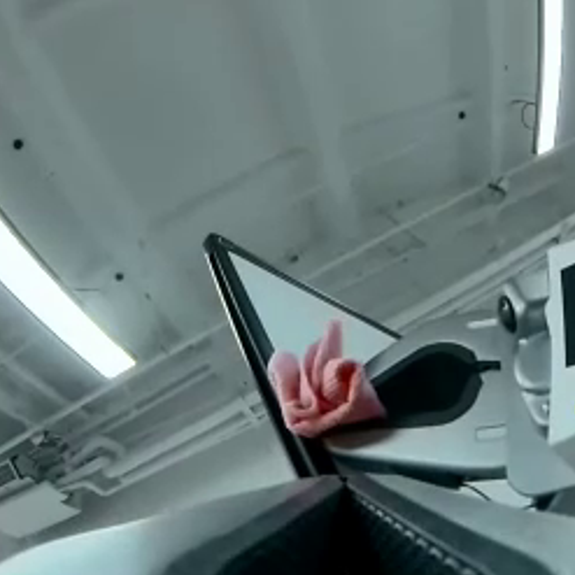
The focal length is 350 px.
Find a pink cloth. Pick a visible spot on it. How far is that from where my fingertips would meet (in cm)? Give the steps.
Where the fingertips would meet: at (356, 457), depth ~ 11.0 cm
Pink cloth: at (327, 394), depth ~ 17.8 cm
Forward = object depth - fingertip depth = 17.8 - 11.0 = 6.8 cm
Right of the fingertips ~ -1.1 cm
Down from the fingertips ~ -0.2 cm
Total distance = sqrt(forward**2 + right**2 + down**2) = sqrt(6.8**2 + (-1.1)**2 + (-0.2)**2) = 6.9 cm
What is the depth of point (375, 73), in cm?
215.8
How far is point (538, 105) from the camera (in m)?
1.817
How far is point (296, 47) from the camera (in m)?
1.854
